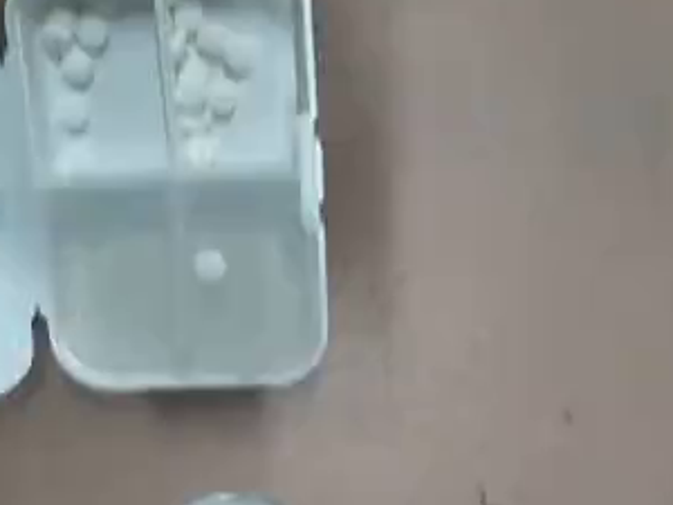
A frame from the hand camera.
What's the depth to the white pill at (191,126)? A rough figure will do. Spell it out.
twenty-two centimetres
